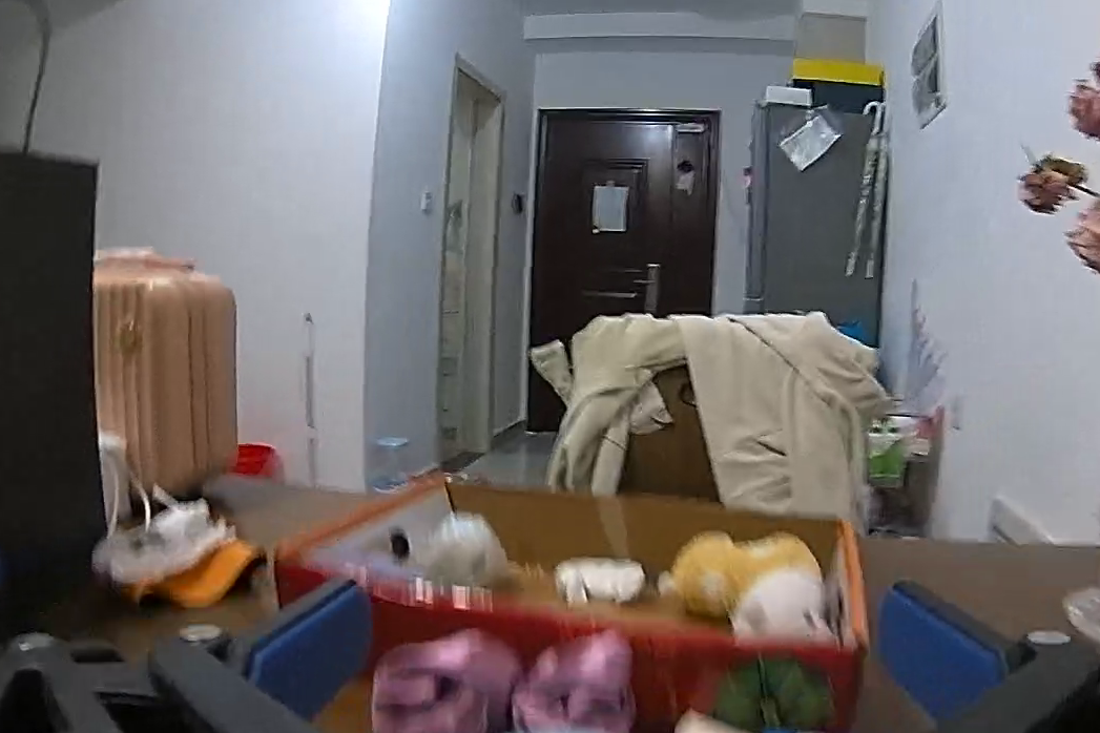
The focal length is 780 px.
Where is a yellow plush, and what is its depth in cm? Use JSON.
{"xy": [715, 571], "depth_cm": 52.6}
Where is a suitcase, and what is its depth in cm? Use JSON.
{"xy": [161, 315], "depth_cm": 64.3}
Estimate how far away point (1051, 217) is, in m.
1.289
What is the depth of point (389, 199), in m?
2.996
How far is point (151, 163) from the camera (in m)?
2.913
